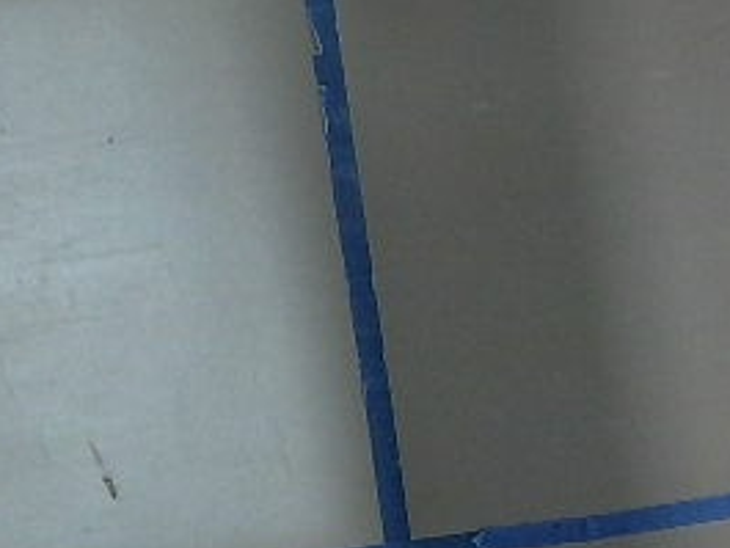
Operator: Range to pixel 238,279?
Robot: 45.7 centimetres
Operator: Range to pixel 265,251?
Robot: 45.5 centimetres
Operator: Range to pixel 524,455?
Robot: 48.8 centimetres
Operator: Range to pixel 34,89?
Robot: 42.9 centimetres
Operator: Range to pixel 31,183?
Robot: 43.9 centimetres
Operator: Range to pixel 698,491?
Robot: 49.8 centimetres
